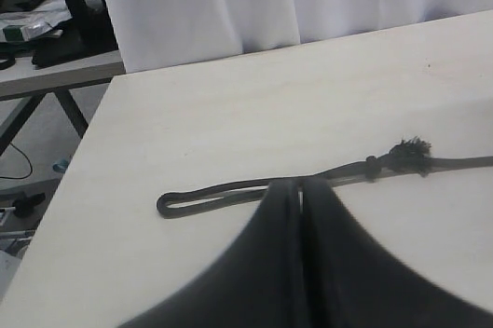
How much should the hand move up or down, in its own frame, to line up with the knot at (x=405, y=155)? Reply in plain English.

The gripper should go 11.7 cm down.

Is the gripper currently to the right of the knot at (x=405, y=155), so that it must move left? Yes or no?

no

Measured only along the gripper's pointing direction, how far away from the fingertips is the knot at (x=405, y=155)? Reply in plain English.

Still 28.7 cm.

